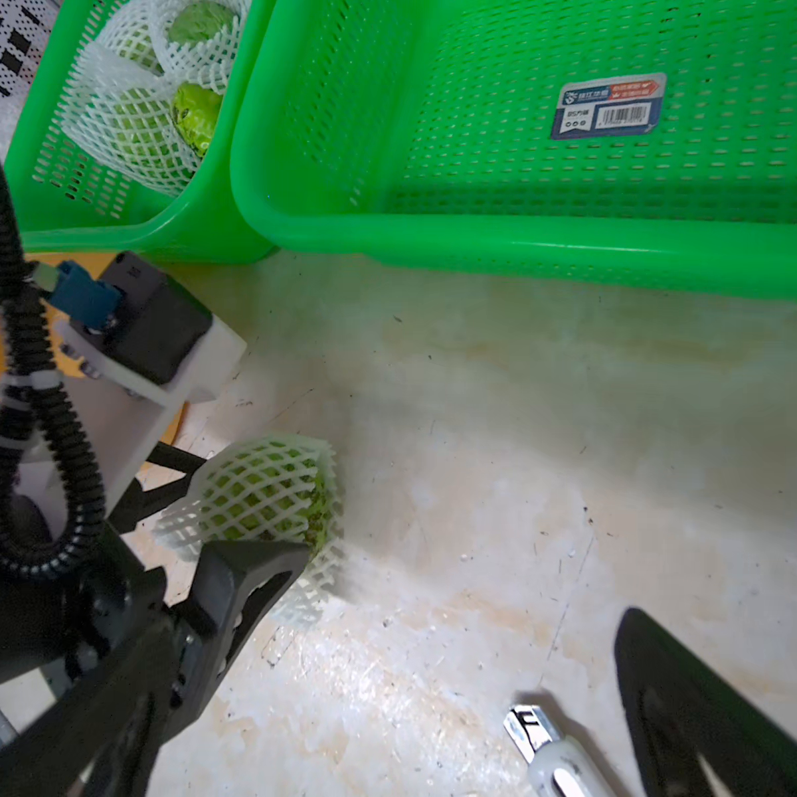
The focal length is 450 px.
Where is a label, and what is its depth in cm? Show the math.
Location: (609, 106)
Edges: (606, 78), (610, 135)
Span in the image = √((610 − 606)² + (135 − 78)²) = 57 px
Real span ≈ 3.4 cm
Distance from the camera = focal length × real span ÷ span in the image = 450 × 3.4 ÷ 57 = 26.8 cm
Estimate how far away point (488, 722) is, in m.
0.214
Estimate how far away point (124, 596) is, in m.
0.144
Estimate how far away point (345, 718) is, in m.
0.244
